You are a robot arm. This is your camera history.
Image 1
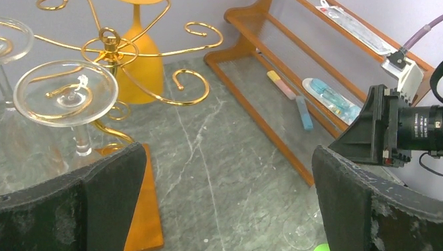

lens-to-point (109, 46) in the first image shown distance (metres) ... 0.306
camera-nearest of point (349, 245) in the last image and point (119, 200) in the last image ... point (349, 245) in the last image
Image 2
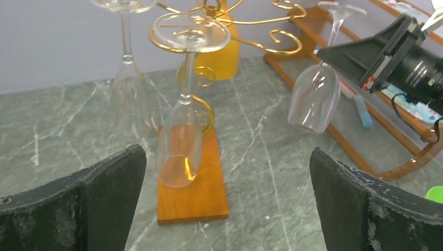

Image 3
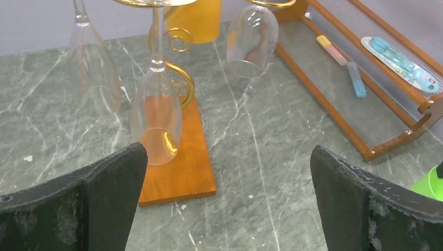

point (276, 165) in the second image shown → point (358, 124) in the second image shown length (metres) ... 0.276
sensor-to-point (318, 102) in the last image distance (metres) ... 0.653
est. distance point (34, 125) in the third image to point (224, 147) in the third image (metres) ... 0.331
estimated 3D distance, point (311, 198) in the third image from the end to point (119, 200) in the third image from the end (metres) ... 0.560
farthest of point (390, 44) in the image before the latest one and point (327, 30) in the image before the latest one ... point (327, 30) in the image before the latest one
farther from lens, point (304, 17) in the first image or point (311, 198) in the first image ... point (304, 17) in the first image
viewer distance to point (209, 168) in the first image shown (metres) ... 0.615
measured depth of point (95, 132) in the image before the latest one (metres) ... 0.608
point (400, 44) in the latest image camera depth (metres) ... 0.575
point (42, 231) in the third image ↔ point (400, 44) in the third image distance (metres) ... 0.684
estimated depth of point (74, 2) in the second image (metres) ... 0.591
